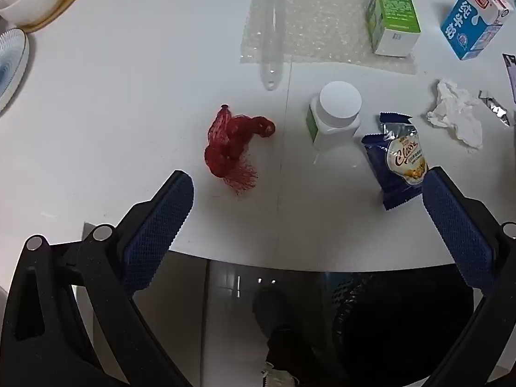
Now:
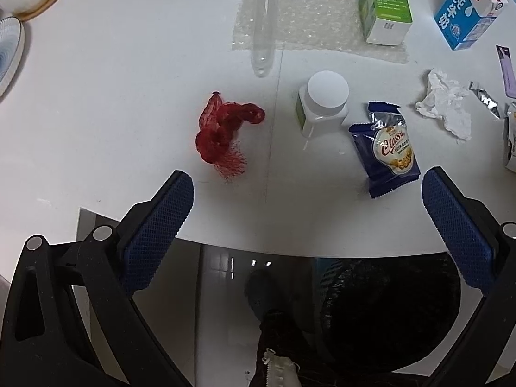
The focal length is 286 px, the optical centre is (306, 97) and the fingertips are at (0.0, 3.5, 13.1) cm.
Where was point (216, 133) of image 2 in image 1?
[226, 147]
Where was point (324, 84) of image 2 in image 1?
[336, 94]
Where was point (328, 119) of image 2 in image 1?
[341, 130]
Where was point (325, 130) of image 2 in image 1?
[337, 142]
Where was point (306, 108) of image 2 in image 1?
[318, 120]
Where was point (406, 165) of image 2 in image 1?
[420, 175]
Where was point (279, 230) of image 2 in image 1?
[290, 244]
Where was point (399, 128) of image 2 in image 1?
[412, 138]
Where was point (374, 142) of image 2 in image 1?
[387, 153]
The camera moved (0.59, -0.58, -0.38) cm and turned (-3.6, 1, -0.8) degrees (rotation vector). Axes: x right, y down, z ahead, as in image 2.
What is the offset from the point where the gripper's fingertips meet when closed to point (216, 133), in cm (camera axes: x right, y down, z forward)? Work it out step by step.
In image 1: (226, 147)
Lens distortion: small
With the camera's turn undone = (226, 147) rotated by (3.6, -1, 0.8) degrees = (221, 128)
Shift in x = 221 − 216 = 5 px, too small to triangulate
Depth by eye ≈ 26.1 cm
Right of the camera ≈ -8.5 cm
Down from the camera ≈ 3.5 cm
Offset = (right, down, depth) − fingertips = (-8.5, 3.5, 26.1) − (0.0, 3.5, 13.1) = (-8.5, 0.0, 13.0) cm
Would the fingertips close on that exact spot? no
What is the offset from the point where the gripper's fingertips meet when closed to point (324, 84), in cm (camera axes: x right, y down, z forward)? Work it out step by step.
In image 1: (336, 94)
Lens distortion: small
With the camera's turn undone = (336, 94) rotated by (3.6, -1, 0.8) degrees = (331, 76)
Shift in y = 76 − 84 = -8 px, too small to triangulate
Depth by eye ≈ 24.5 cm
Right of the camera = (x − centre x) × depth ÷ focal length = (324 − 306) × 24.5 ÷ 286 = 1.5 cm
Down from the camera = (y − centre y) × depth ÷ focal length = (84 − 97) × 24.5 ÷ 286 = -1.1 cm
Offset = (right, down, depth) − fingertips = (1.5, -1.1, 24.5) − (0.0, 3.5, 13.1) = (1.5, -4.6, 11.4) cm
Would the fingertips close on that exact spot? no
